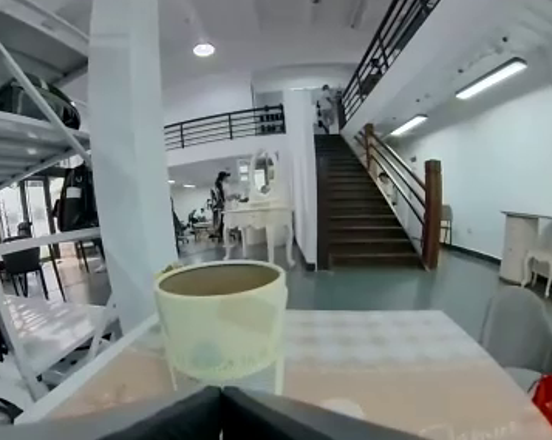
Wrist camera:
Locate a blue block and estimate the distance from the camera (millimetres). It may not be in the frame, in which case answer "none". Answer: none
Give a pixel on a white rack, and its distance along the optical axis in millimetres. It may not be in the frame, in which case answer "none". Answer: [47, 329], 642mm
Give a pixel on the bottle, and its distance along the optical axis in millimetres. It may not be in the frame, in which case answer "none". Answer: none
